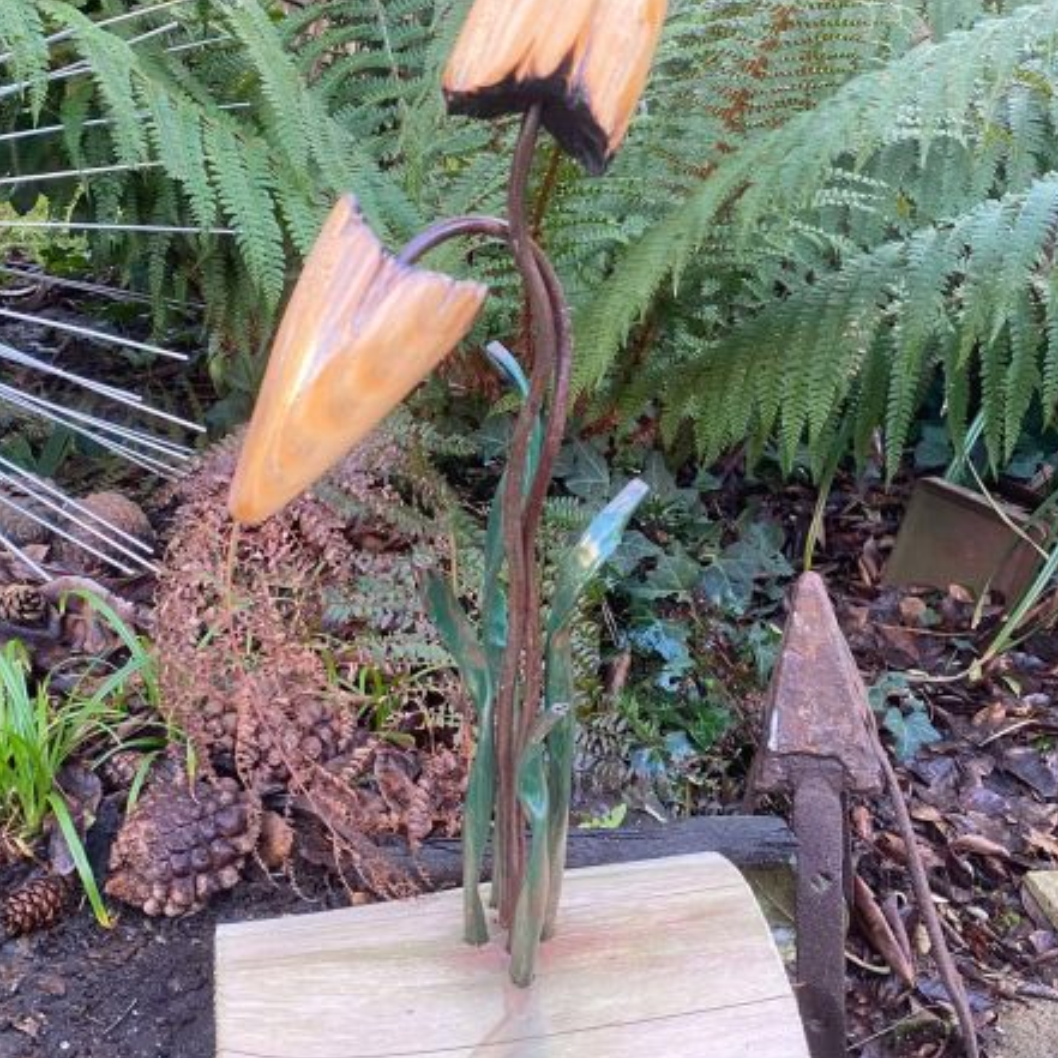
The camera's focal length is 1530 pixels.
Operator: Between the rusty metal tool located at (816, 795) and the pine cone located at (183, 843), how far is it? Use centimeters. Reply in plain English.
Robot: The distance of the pine cone located at (183, 843) from the rusty metal tool located at (816, 795) is about 33cm.
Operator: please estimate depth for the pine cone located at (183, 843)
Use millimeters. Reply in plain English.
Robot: The z-distance from the camera to the pine cone located at (183, 843) is 788mm.
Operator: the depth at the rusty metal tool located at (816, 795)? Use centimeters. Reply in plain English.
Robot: From where the picture was taken, the rusty metal tool located at (816, 795) is about 80cm away.
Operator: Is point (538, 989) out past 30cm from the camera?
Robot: yes
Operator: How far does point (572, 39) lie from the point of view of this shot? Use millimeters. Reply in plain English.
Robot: The camera sees point (572, 39) at a depth of 469mm.
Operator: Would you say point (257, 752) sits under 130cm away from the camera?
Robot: yes
